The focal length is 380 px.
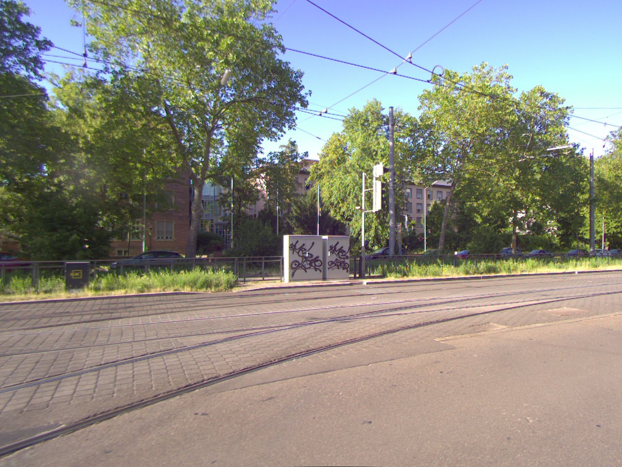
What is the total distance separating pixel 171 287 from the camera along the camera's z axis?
11.7 m

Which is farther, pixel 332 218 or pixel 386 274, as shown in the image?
pixel 332 218

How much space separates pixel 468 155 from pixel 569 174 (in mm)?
12648

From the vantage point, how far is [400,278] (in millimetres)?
14578

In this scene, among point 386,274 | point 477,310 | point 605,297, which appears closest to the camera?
point 477,310

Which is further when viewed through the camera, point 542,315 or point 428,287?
point 428,287

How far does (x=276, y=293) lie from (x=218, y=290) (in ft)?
5.92

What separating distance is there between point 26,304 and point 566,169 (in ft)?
159

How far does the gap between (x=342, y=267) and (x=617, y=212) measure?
53583 millimetres

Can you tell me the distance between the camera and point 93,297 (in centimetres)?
1043

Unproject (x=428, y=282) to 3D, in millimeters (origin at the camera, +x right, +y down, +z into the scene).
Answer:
(4257, 1706, 13544)

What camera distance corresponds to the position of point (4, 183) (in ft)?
104

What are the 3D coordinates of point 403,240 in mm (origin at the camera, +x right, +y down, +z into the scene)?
(13885, 1001, 56253)

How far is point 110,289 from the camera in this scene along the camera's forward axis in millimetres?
11098

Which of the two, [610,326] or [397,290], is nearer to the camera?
[610,326]

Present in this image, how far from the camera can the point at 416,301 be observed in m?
9.17

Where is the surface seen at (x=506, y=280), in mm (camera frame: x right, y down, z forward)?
(7492, 1728, 14142)

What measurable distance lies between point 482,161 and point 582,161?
64.1ft

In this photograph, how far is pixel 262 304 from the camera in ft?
29.7

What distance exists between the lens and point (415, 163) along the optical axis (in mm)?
33794

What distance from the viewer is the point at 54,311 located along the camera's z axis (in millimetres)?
8631

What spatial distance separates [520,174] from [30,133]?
3506 centimetres

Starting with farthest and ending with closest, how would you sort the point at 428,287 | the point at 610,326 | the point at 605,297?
the point at 428,287, the point at 605,297, the point at 610,326
